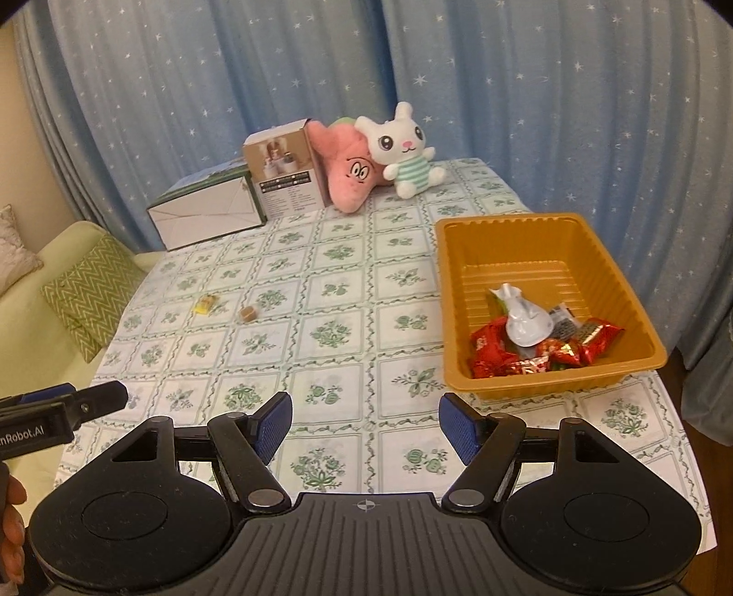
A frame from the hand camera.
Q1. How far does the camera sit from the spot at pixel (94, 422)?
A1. 395mm

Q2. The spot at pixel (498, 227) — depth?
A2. 442mm

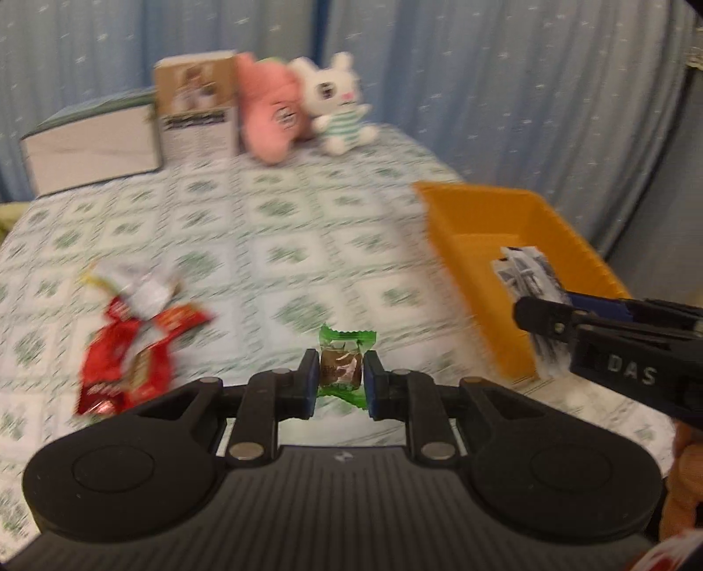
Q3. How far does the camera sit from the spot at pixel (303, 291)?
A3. 329mm

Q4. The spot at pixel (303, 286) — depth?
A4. 333mm

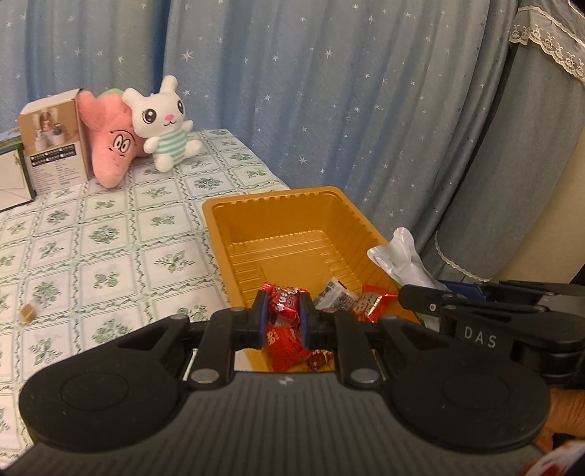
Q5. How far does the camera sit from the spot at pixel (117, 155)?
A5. 453mm

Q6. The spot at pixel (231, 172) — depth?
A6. 555mm

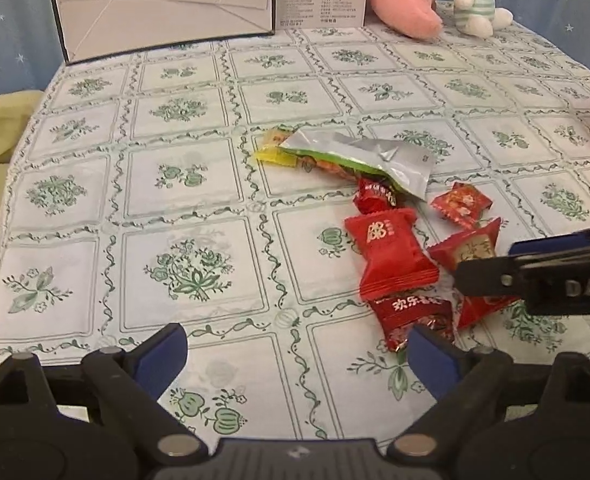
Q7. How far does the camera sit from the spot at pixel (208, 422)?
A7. 183mm

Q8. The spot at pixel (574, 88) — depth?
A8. 455mm

